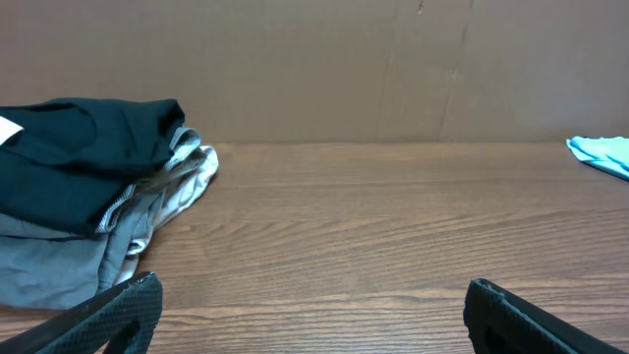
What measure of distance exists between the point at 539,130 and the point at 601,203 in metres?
0.273

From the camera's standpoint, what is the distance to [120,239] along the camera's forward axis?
288 mm

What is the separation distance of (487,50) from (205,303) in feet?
2.112

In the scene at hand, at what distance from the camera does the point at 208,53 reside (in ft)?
1.742

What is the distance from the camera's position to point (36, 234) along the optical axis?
0.258 m

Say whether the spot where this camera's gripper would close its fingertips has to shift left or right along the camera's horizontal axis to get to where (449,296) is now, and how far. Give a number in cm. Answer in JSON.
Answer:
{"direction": "right", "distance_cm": 13.4}

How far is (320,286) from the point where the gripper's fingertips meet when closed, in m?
0.235

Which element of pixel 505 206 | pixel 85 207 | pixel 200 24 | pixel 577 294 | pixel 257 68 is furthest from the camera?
pixel 257 68

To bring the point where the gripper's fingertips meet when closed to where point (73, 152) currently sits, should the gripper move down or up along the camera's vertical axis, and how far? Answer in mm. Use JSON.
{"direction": "up", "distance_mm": 55}

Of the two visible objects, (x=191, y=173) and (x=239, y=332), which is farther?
(x=191, y=173)

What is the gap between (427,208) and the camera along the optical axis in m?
0.451

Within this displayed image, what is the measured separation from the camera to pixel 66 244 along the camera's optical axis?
0.866 feet

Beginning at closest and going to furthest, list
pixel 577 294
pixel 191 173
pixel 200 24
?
1. pixel 577 294
2. pixel 191 173
3. pixel 200 24

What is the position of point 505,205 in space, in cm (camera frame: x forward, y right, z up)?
(47.1, 28.2, -4.0)

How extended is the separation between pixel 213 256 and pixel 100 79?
1.295ft

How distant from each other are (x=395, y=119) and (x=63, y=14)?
1.905 feet

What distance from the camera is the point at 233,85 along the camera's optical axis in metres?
0.562

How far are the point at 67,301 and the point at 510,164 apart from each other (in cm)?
67.5

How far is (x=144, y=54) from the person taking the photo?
518mm

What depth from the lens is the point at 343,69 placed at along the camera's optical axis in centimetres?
57.9

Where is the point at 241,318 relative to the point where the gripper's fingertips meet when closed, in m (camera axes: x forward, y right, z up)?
(0.186, -0.065, -0.090)

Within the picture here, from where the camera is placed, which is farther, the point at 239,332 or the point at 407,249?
the point at 407,249

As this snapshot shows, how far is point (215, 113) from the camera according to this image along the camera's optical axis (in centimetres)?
58.3

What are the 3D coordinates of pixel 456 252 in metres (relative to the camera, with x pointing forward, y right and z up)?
(0.374, 0.166, -0.088)

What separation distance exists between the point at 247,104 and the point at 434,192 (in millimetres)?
358

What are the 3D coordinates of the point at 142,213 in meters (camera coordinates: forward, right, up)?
(0.314, -0.171, -0.036)
